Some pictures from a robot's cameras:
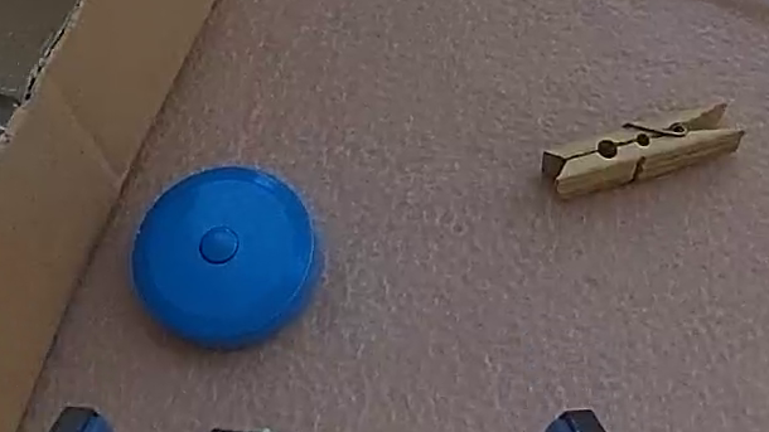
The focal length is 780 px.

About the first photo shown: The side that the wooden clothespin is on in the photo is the right.
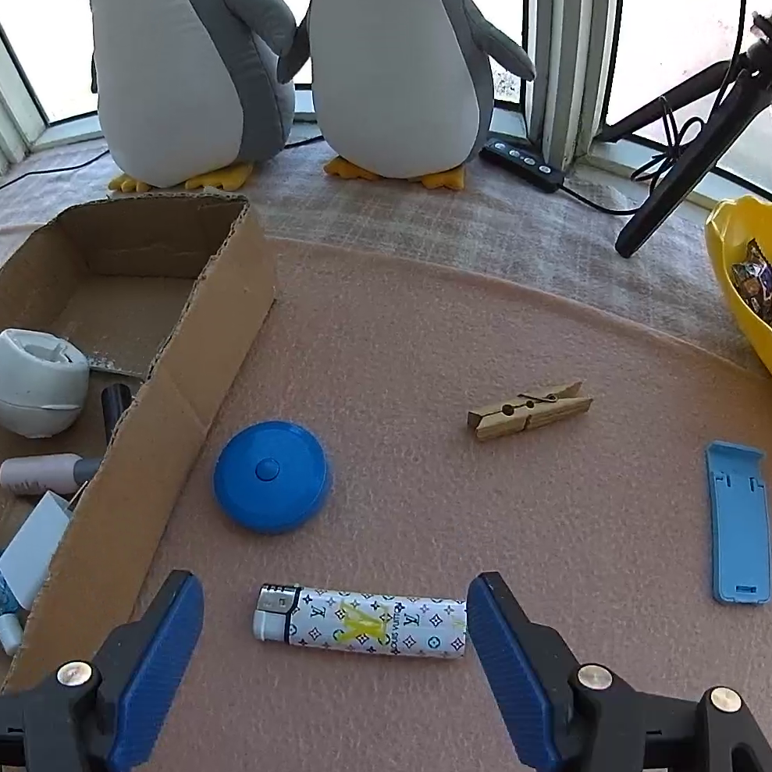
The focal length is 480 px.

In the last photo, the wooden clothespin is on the right.
